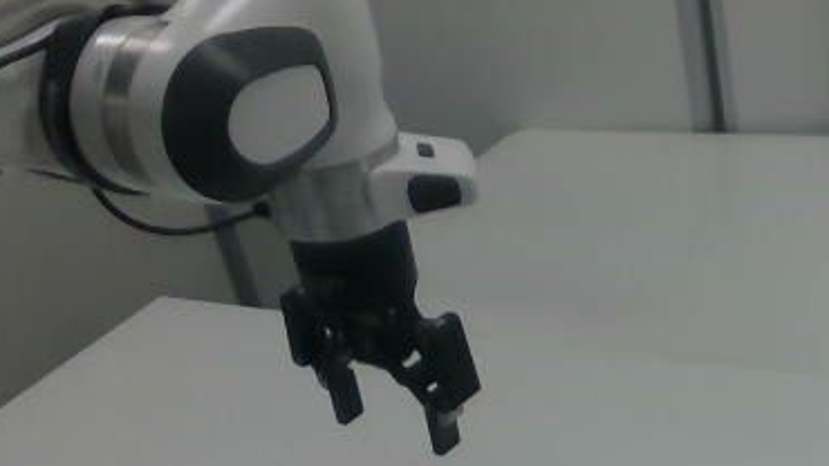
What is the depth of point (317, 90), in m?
0.744
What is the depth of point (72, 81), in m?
0.725
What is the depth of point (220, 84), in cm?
69.6
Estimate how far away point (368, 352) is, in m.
0.888
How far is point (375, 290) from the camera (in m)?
0.852
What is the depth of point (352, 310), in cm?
85.5
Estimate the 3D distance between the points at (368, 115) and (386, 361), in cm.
16.5
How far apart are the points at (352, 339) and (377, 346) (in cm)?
3.1
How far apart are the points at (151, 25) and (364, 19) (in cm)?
12.0
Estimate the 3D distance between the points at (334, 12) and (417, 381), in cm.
24.1
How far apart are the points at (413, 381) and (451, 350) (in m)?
0.034
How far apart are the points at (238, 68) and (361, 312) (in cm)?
19.6
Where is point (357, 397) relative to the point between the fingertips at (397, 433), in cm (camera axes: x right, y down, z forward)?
-3.2, -2.5, 2.1
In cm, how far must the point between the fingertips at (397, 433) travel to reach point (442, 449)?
5.1
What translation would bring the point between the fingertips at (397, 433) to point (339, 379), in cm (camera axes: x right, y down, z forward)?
-4.1, -3.8, 0.2
